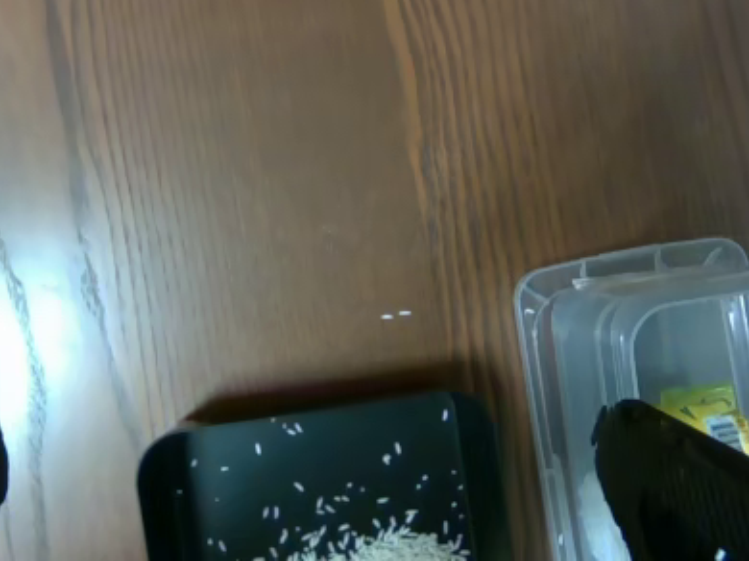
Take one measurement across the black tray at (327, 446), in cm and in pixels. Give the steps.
True size ≈ 20.8 cm
Edge pixels: (139, 476), (498, 476)
Size in pixels = 498 - 139 = 359 px
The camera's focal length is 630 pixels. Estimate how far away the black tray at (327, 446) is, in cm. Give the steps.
Depth = focal length × true size / size in pixels = 630 × 20.8 / 359 = 36.5 cm
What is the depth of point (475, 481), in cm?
36.5
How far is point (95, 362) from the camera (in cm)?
35.8
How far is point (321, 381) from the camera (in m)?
0.364
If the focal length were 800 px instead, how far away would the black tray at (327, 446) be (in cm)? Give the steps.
Depth = focal length × true size / size in pixels = 800 × 20.8 / 359 = 46.4 cm
